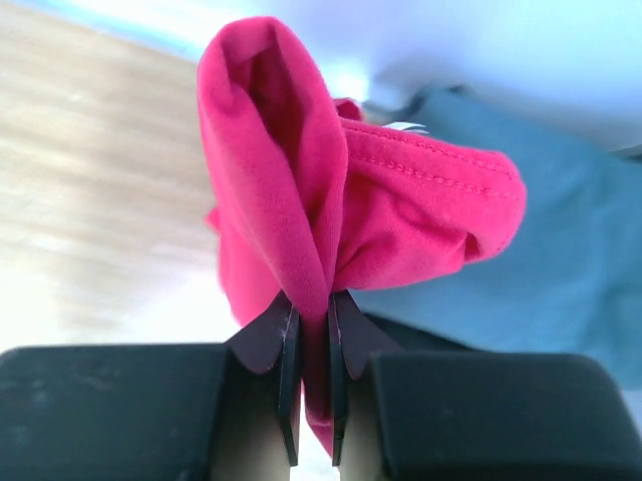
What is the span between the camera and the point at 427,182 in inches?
5.11

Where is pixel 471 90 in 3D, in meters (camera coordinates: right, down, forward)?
(0.118, -0.119, 0.309)

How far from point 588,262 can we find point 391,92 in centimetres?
20.7

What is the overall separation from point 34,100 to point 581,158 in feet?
1.372

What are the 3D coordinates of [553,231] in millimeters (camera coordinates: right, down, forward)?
(172, -6, 291)

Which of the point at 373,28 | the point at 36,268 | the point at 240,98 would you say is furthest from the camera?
the point at 36,268

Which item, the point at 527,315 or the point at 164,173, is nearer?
the point at 527,315

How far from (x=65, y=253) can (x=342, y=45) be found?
0.866 ft

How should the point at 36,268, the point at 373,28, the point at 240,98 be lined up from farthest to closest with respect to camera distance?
the point at 36,268 → the point at 373,28 → the point at 240,98

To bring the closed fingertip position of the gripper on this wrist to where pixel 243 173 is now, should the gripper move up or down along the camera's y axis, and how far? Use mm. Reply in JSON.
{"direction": "up", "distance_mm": 36}

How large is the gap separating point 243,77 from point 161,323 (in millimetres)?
250

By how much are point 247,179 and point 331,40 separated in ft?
0.750

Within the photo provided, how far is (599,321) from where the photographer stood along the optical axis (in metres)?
0.295

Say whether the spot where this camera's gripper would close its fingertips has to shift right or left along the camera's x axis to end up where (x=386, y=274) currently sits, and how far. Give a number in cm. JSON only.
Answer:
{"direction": "right", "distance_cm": 2.5}

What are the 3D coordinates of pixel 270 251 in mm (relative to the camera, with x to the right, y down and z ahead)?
(-15, 3, 110)

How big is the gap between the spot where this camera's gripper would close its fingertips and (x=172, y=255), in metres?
0.203

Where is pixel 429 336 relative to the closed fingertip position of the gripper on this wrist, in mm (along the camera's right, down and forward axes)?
(86, 56, 153)

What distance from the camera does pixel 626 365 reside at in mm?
299

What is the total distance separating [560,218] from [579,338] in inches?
3.55

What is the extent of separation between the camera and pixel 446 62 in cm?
28.5

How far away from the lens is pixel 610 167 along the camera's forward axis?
11.88 inches

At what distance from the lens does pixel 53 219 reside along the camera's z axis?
11.67 inches

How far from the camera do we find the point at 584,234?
294mm

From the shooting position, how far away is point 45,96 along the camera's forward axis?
29.5cm

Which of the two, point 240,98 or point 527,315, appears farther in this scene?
point 527,315

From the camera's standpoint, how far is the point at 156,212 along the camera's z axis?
312 millimetres

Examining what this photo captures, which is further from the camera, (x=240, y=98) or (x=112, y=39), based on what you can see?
(x=112, y=39)
